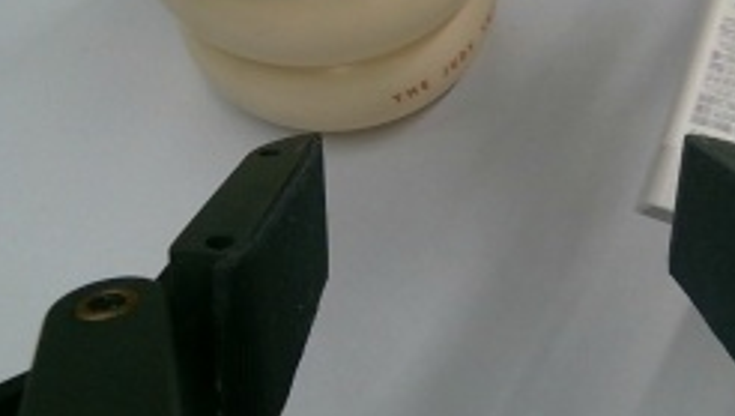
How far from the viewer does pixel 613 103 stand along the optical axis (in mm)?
203

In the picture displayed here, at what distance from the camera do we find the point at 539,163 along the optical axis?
198mm

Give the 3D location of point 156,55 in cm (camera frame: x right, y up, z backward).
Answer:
(-7.3, 5.4, -23.7)

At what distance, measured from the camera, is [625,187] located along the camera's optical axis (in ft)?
0.624

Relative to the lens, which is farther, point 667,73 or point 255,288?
point 667,73

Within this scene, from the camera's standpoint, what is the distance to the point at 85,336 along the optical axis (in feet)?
0.231

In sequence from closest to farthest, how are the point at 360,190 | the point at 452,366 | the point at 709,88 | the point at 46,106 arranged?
the point at 709,88, the point at 452,366, the point at 360,190, the point at 46,106

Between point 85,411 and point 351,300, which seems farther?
point 351,300

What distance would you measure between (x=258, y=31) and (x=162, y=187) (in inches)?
2.81

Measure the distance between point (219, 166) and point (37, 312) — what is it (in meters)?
0.065

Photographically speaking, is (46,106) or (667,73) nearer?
(667,73)

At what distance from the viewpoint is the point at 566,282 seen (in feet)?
0.593

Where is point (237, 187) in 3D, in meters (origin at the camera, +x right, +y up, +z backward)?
(-0.017, 0.003, -0.091)

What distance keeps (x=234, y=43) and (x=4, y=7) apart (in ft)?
0.440

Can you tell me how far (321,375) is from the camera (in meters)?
0.180

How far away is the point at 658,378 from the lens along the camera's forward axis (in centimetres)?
16.6

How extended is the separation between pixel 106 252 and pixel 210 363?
14.0 centimetres

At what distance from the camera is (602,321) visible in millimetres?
175

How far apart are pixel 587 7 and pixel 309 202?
0.166 m

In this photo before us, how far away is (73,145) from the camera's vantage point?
225 mm

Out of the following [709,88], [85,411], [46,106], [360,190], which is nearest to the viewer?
[85,411]

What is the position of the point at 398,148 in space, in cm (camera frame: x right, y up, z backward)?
(1.1, 1.9, -20.7)

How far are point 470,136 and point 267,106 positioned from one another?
0.207ft
